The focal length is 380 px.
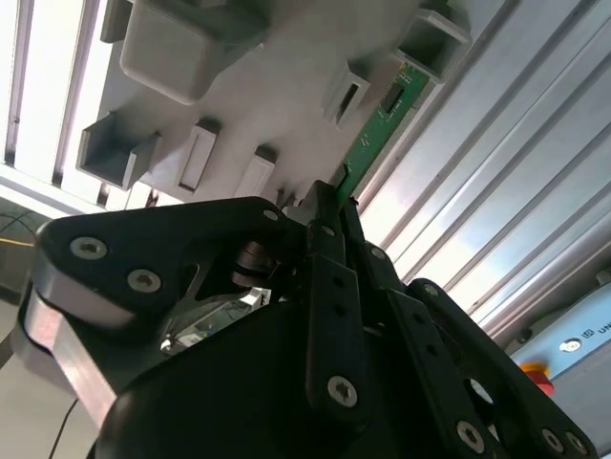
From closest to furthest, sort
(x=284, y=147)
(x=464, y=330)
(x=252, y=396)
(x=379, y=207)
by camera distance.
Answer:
(x=252, y=396) → (x=464, y=330) → (x=284, y=147) → (x=379, y=207)

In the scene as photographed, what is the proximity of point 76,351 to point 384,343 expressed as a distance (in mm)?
67

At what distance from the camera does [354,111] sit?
26.9 cm

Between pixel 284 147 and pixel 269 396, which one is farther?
pixel 284 147

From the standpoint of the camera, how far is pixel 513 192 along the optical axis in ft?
0.989

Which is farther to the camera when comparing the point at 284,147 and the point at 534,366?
the point at 534,366

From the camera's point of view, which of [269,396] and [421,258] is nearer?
[269,396]

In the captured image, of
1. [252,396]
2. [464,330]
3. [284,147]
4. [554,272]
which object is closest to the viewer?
[252,396]

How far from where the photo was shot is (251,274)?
0.112 metres

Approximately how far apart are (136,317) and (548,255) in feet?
1.183

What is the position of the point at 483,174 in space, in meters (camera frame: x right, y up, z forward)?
(0.141, 0.041, 0.295)

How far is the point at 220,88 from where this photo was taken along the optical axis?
26.5 cm

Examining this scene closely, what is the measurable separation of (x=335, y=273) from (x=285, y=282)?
0.071ft

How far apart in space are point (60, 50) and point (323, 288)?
28.4 centimetres

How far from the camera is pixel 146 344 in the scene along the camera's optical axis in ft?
0.243

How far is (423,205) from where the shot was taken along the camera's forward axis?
0.313m

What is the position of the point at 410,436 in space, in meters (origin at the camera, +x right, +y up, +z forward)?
(0.020, -0.040, 0.071)

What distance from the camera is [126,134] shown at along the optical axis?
287 mm

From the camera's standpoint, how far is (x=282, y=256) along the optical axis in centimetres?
11.6

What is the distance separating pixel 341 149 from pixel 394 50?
0.077 metres

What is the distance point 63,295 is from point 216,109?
8.87 inches

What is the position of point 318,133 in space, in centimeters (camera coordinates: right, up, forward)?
(1.1, 6.8, 27.9)

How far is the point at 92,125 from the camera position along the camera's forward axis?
25.5cm
